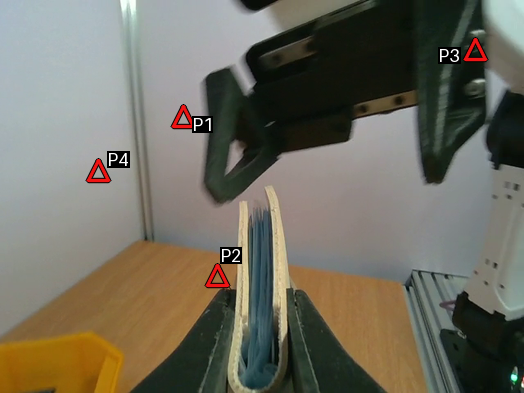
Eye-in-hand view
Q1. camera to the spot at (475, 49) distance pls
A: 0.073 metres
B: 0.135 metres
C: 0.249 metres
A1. B

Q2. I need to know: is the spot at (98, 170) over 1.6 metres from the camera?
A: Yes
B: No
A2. B

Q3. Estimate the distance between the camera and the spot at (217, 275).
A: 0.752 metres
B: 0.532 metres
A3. A

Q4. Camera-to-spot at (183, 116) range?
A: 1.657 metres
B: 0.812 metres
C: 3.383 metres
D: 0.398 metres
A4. B

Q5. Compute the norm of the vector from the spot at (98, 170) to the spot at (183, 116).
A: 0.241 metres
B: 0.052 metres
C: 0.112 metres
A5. A

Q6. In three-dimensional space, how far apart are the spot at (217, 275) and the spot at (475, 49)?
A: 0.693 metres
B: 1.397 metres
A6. A

